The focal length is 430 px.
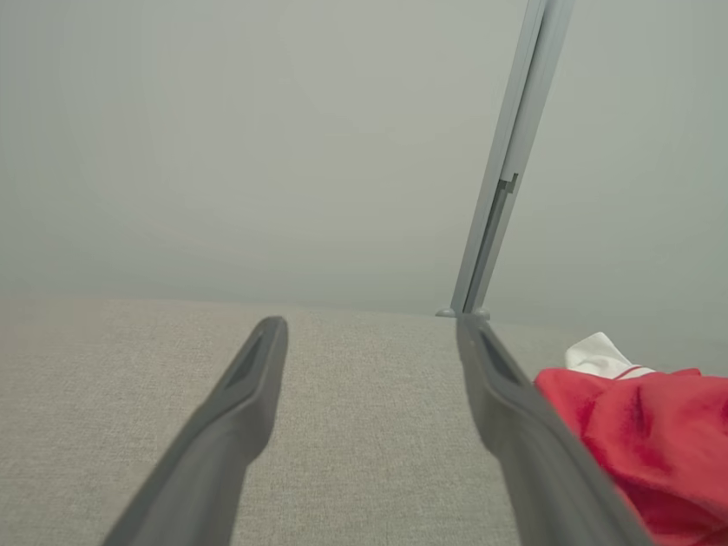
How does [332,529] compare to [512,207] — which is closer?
[332,529]

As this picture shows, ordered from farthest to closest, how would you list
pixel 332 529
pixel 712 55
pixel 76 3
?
pixel 712 55 → pixel 76 3 → pixel 332 529

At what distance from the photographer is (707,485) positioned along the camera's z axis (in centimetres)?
19.8

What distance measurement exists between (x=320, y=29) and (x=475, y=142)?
287 millimetres

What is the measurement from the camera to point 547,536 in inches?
2.26

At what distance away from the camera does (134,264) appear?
0.70 metres

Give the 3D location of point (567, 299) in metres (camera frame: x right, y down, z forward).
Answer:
(0.414, 0.055, 0.853)

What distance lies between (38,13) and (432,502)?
2.345 ft

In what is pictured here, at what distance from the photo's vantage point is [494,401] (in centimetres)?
7.7

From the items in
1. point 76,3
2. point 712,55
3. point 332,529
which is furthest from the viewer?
point 712,55

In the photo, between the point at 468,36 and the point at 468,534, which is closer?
the point at 468,534

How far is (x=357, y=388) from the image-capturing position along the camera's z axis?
330 millimetres

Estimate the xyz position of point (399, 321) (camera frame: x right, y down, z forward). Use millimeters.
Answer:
(39, 54, 469)

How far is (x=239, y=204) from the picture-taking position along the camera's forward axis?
684 mm

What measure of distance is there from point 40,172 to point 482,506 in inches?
28.16

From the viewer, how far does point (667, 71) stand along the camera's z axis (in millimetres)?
691

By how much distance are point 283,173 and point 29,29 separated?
1.182 feet

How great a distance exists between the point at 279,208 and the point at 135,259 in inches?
9.64

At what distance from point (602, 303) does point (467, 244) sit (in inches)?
13.56

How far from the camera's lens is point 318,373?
0.34m

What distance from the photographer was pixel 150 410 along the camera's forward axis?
28.2 centimetres

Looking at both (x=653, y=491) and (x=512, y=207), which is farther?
(x=512, y=207)

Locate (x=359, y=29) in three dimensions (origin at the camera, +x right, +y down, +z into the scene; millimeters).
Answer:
(-6, -338, 610)
